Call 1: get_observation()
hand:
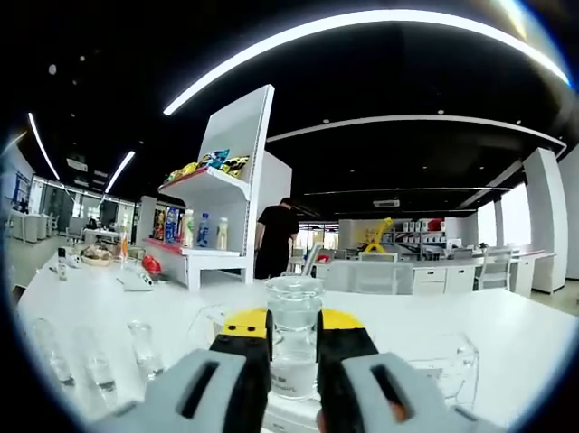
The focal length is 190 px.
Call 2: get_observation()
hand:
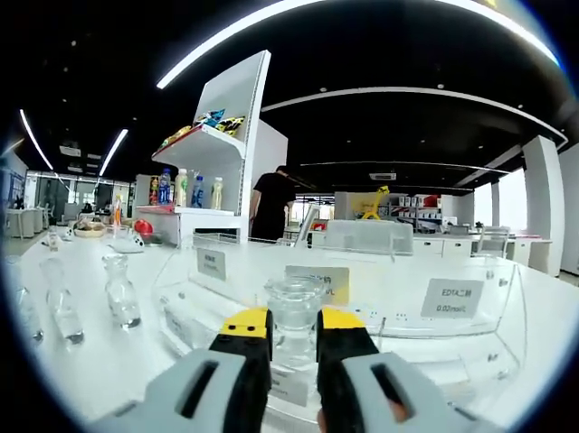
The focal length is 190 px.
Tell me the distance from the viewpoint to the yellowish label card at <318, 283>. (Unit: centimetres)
11.8
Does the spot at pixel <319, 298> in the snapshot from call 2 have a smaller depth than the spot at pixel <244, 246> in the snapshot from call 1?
Yep
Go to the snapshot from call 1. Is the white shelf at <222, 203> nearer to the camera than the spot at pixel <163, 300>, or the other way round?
spot at pixel <163, 300>
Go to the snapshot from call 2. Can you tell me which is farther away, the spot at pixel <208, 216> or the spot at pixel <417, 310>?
spot at pixel <208, 216>
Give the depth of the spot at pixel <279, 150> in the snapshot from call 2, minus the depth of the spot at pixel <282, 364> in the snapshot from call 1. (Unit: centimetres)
342.9
